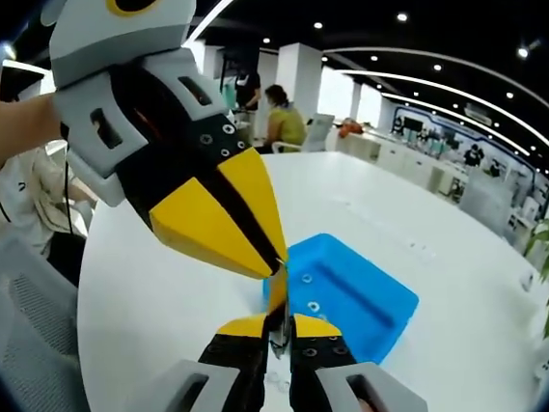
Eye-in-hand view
How far away from the viewer does the tweezers at (277, 302) sit (cm)? No need to be exact.
Answer: 8 cm
Pixel (230, 261) — depth (cm)? No need to be exact.
Answer: 7 cm
Estimate depth: pixel (284, 380). Use cm. No need to be exact.
Answer: 14 cm
pixel (359, 110) vs pixel (369, 62), which is further away
Answer: pixel (359, 110)
